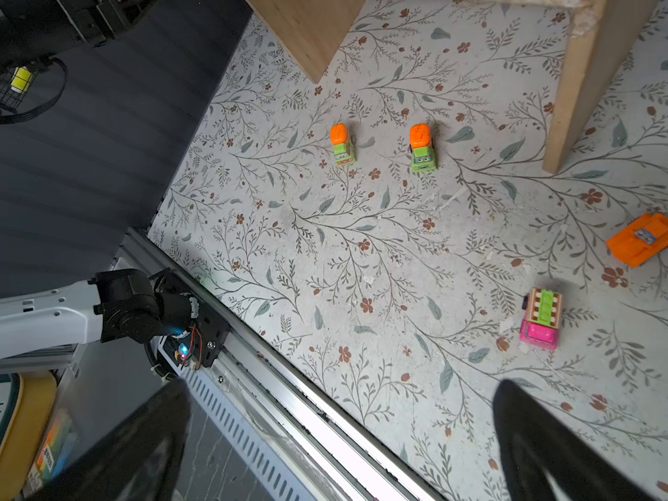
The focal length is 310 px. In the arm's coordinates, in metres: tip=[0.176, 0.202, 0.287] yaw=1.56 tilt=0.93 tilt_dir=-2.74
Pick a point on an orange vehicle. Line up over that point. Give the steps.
Orange vehicle: at (640, 238)
Going straight down, the gripper lands at: (461, 358)
Error right in the picture ≈ 0.162 m
Error up in the picture ≈ 0.092 m
Picture right, in the arm's axes = (cos(yaw), sin(yaw)) = (cos(1.56), sin(1.56)) = (0.011, 1.000)
Picture up, in the arm's axes = (-sin(yaw), cos(yaw)) = (-1.000, 0.011)
Move = error right · picture right + error up · picture up = 0.162 · (0.011, 1.000) + 0.092 · (-1.000, 0.011) = (-0.090, 0.163) m
New position = tip + move = (0.176, 0.202) + (-0.090, 0.163) = (0.086, 0.365) m
Length of the move = √((-0.090)² + 0.163²) = 0.186 m
Already lined up (within 0.02 m)? 0.186 ≥ 0.02, so no
